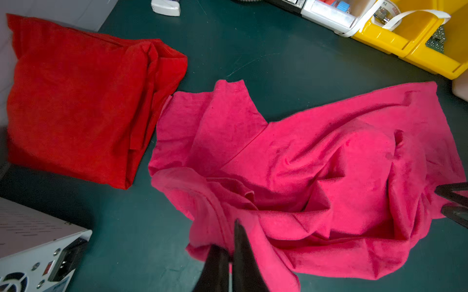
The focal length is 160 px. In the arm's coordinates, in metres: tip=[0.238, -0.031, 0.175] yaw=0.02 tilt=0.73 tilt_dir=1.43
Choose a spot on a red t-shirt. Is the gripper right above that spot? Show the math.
Red t-shirt: at (75, 100)
Where the gripper would land: (231, 234)
Error right in the picture ≈ -0.206 m
Error up in the picture ≈ 0.138 m
Picture right, in the arm's axes = (cos(yaw), sin(yaw)) = (cos(0.02), sin(0.02)) = (1.000, 0.020)
Picture up, in the arm's axes = (-sin(yaw), cos(yaw)) = (-0.020, 1.000)
Move = error right × picture right + error up × picture up = -0.206 × (1.000, 0.020) + 0.138 × (-0.020, 1.000) = (-0.209, 0.134) m
Target = tip + move = (0.238, -0.031) + (-0.209, 0.134) = (0.029, 0.103) m
Distance to move = √((-0.209)² + 0.134²) = 0.248 m
Lined up (within 0.02 m)? 0.248 ≥ 0.02, so no
